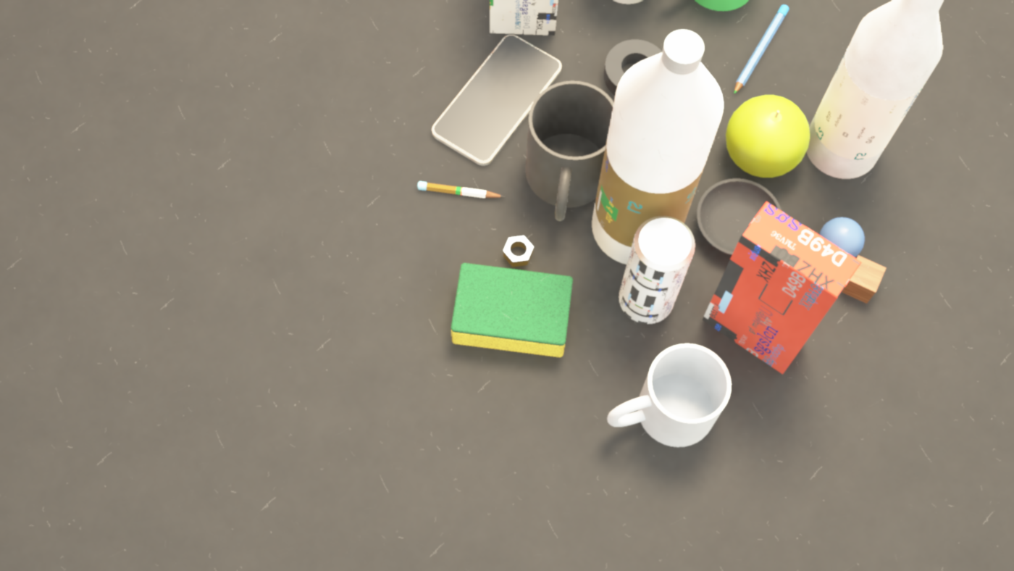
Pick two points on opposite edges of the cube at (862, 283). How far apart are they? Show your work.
Physical size ≈ 3.7 cm
Edges: (856, 298), (871, 262)
Size in pixels = sqrt((871 - 856)^2 + (298 - 262)^2) = 39 px
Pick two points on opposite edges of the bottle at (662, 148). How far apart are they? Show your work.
Physical size ≈ 8.4 cm
Edges: (609, 130), (704, 163)
Size in pixels = sqrt((704 - 609)^2 + (163 - 130)^2) = 101 px
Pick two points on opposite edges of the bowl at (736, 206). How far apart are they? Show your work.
Physical size ≈ 7.7 cm
Edges: (704, 236), (760, 185)
Size in pixels = sqrt((760 - 704)^2 + (236 - 185)^2) = 76 px
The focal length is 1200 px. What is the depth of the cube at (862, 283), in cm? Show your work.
Depth = focal length * physical size / size in pixels = 1200 * 3.7 / 39 = 113.8 cm
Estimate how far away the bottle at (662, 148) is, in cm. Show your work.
Depth = focal length * physical size / size in pixels = 1200 * 8.4 / 101 = 99.8 cm
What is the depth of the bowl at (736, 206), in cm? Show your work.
Depth = focal length * physical size / size in pixels = 1200 * 7.7 / 76 = 121.6 cm
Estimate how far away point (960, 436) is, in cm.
111.4
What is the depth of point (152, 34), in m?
1.270
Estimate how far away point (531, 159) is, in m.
1.156
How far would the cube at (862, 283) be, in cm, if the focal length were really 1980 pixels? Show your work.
Depth = focal length * physical size / size in pixels = 1980 * 3.7 / 39 = 187.8 cm
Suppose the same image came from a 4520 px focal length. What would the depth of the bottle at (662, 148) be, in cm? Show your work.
Depth = focal length * physical size / size in pixels = 4520 * 8.4 / 101 = 375.9 cm
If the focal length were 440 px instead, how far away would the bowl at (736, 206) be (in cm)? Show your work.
Depth = focal length * physical size / size in pixels = 440 * 7.7 / 76 = 44.6 cm
